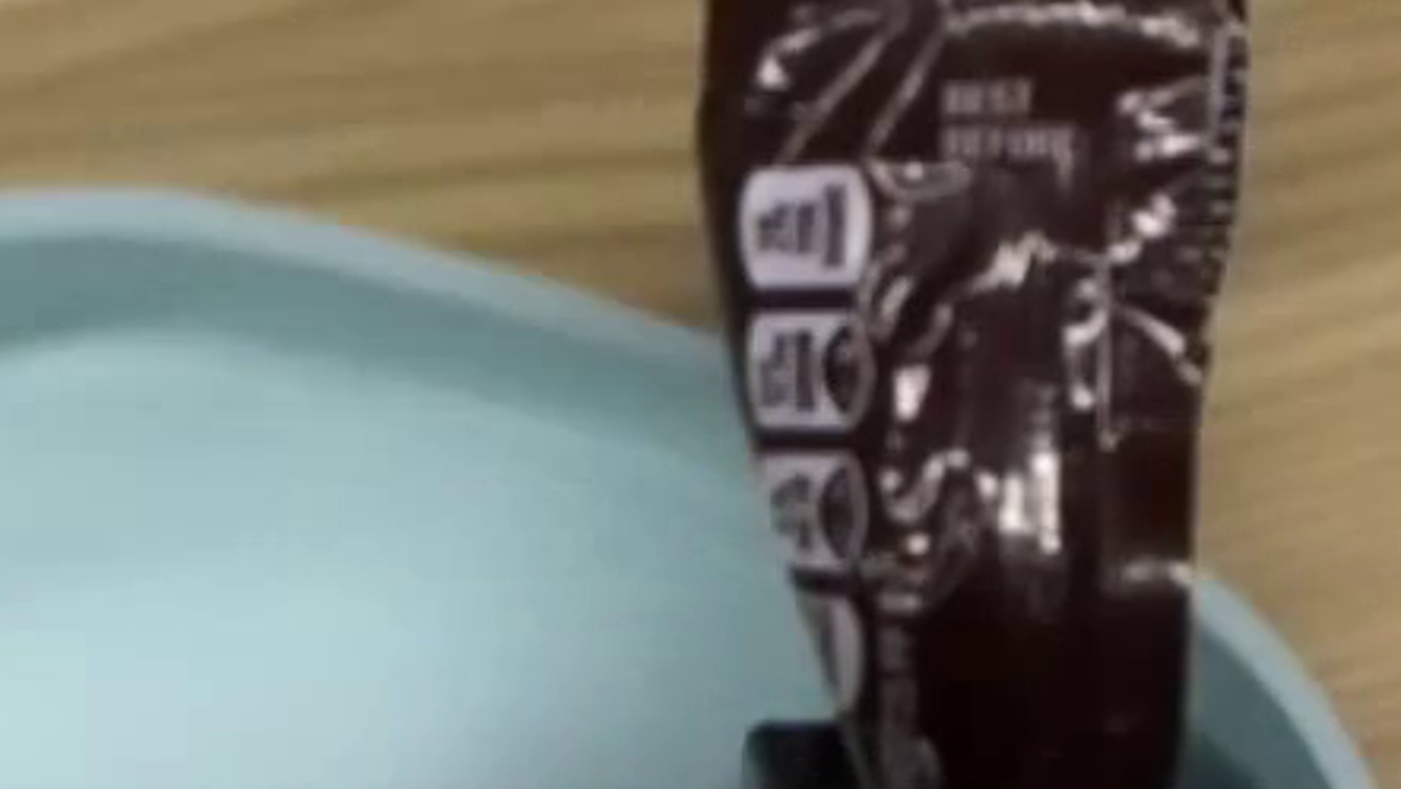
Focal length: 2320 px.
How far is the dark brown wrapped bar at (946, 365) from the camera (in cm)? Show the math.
Actual span ≈ 2.9 cm
Opposite edges: (729, 335), (1203, 401)
Span in pixels = √((1203 - 729)² + (401 - 335)²) = 479 px
Distance from the camera = focal length × actual span / span in pixels = 2320 × 2.9 / 479 = 14.0 cm
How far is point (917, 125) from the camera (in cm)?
14.0
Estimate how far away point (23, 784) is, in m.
0.225
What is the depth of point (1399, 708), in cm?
23.6
